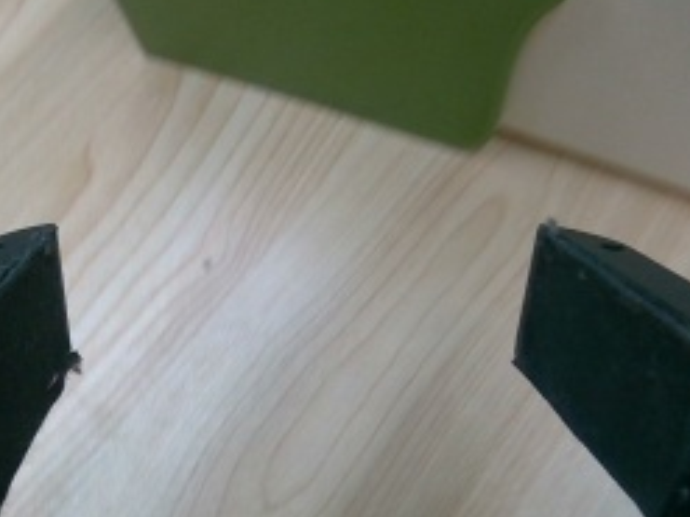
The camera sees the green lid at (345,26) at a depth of 16.8 centimetres.
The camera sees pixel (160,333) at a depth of 17.3 centimetres.
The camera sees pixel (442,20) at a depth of 15.3 centimetres.
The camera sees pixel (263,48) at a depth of 19.2 centimetres.
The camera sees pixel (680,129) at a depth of 16.7 centimetres.
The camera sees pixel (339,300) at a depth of 17.2 centimetres.
